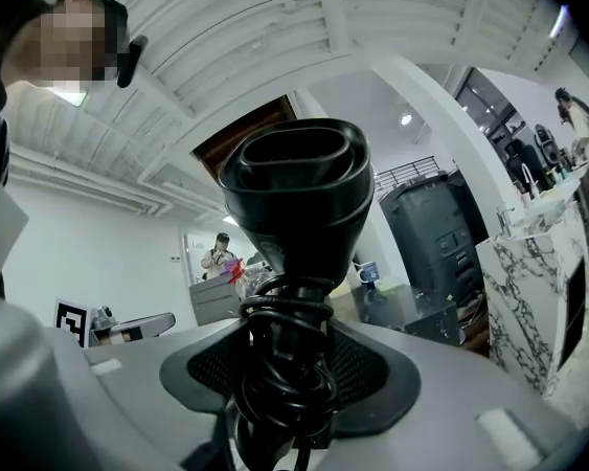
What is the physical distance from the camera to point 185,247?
8.276ft

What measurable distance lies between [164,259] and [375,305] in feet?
9.404

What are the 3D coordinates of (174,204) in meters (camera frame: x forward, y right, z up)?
(2.105, -1.893, 0.498)

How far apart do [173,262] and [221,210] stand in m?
1.342

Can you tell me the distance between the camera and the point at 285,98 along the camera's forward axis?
58.51 inches

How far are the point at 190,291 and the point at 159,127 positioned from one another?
1806mm

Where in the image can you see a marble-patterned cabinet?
(535, 283)

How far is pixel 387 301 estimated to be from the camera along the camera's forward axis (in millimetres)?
378

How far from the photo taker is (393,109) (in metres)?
4.422

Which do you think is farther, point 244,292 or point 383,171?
point 383,171

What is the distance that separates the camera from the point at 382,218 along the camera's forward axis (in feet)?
3.049

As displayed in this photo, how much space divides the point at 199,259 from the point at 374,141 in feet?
25.114

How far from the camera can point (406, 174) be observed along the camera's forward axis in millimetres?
6188

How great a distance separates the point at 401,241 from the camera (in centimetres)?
105.7

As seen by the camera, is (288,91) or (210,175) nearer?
(288,91)

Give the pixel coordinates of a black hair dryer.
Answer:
(297, 205)

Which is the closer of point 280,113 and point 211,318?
point 211,318

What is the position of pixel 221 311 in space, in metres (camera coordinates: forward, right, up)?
(1.019, -0.531, -0.554)

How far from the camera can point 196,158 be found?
1.667 meters
